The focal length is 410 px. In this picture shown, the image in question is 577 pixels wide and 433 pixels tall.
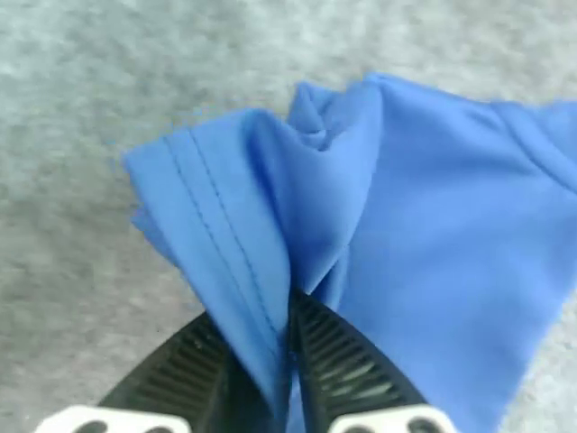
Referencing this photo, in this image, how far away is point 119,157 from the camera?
0.390 ft

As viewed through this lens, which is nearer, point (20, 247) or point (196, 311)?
point (20, 247)

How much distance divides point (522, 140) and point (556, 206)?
0.110 feet

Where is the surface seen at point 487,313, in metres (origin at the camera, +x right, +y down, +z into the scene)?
(0.075, 0.038, 0.161)

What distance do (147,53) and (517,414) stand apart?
0.729ft

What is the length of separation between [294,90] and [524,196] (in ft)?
0.323

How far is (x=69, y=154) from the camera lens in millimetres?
115

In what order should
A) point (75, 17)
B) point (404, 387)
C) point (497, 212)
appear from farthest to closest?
point (497, 212), point (75, 17), point (404, 387)

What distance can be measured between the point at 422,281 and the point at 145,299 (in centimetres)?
9.8

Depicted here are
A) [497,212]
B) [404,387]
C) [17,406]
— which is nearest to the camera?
[404,387]

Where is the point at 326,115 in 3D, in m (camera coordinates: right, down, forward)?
(0.010, -0.032, 0.130)

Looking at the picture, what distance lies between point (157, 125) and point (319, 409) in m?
0.088

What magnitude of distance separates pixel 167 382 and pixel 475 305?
4.81 inches

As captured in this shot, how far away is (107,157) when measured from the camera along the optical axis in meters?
0.118

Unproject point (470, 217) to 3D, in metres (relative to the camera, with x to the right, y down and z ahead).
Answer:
(0.065, 0.000, 0.152)

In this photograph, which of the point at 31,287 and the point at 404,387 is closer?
the point at 404,387

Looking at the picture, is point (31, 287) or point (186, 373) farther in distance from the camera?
point (31, 287)

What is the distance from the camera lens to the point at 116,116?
4.55 inches

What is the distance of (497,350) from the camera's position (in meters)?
0.166

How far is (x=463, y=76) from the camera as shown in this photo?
0.144 metres

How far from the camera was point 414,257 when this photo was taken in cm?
15.1

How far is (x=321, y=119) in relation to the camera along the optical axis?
0.424ft

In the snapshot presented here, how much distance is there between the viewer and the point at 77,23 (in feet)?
0.350
